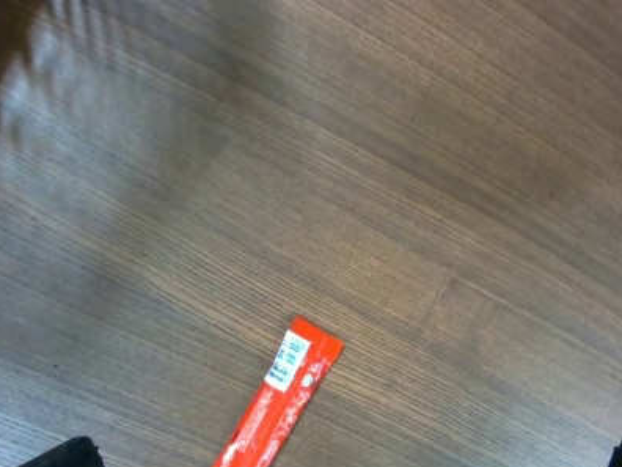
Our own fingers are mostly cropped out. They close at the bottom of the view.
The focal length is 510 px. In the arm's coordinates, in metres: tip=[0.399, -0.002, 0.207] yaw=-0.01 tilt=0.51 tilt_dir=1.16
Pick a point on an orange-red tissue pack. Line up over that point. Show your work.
Orange-red tissue pack: pixel (311, 348)
Spot straight below the gripper: (279, 343)
Offset right in the picture ≈ 0.020 m
Offset up in the picture ≈ -0.003 m
Picture right, in the arm's axes = (cos(yaw), sin(yaw)) = (cos(-0.01), sin(-0.01)) = (1.000, -0.010)
Picture up, in the arm's axes = (-sin(yaw), cos(yaw)) = (0.010, 1.000)
Move = offset right · picture right + offset up · picture up = 0.020 · (1.000, -0.010) + (-0.003) · (0.010, 1.000) = (0.020, -0.003) m
Goal = tip + move = (0.399, -0.002) + (0.020, -0.003) = (0.419, -0.005) m
Length of the move = √(0.020² + (-0.003)²) = 0.02022 m
Lined up before the move (within 0.02 m)? 0.02022 ≥ 0.02, so no
